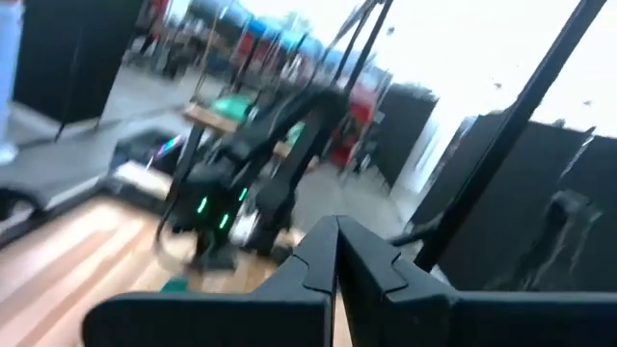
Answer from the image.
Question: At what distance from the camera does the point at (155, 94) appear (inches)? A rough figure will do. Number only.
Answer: 185

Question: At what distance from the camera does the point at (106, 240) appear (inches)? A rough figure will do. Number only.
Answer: 22

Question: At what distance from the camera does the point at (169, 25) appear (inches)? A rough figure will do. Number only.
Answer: 201

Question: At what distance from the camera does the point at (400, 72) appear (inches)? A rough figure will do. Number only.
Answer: 191

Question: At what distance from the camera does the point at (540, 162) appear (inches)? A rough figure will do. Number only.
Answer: 99

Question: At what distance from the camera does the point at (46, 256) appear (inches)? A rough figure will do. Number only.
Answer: 19

